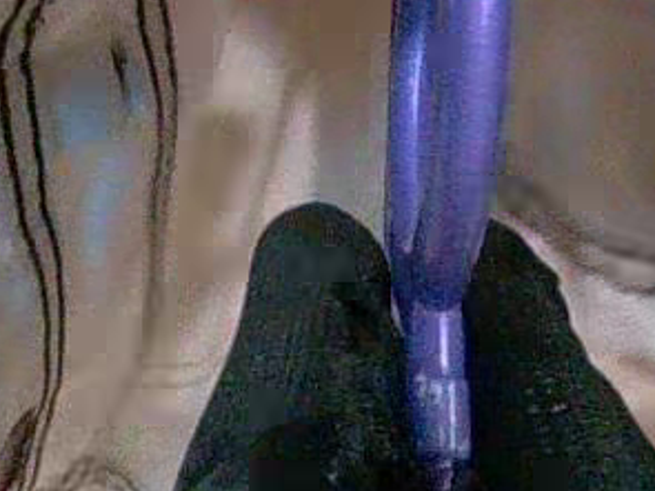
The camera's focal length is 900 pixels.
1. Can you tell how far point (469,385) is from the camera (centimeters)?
Roughly 7.0 cm
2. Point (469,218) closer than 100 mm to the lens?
Yes
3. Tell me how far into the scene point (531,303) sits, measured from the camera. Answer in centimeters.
Roughly 7.5 cm
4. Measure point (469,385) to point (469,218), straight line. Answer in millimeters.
Roughly 13 mm
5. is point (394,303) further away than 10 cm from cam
No
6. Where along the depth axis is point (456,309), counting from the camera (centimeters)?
Roughly 7.3 cm
